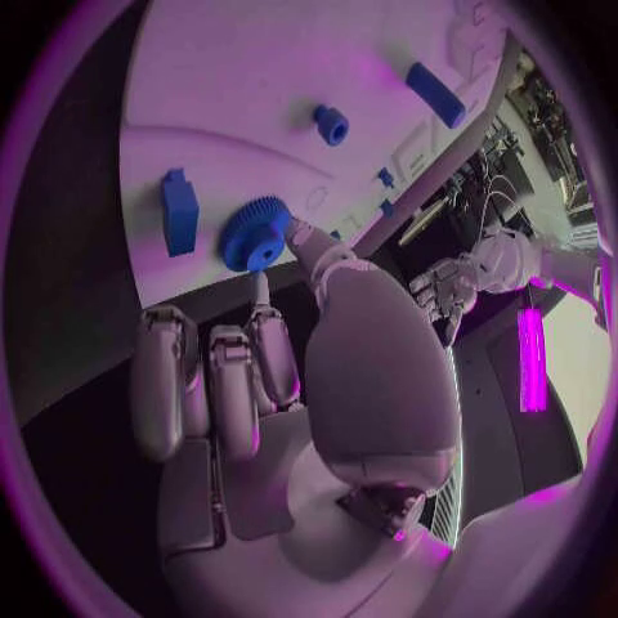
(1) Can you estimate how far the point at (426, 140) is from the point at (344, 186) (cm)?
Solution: ~13.3 centimeters
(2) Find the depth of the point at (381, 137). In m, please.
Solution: Looks like 0.116 meters.
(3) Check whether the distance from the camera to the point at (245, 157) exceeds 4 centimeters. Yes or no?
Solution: Yes
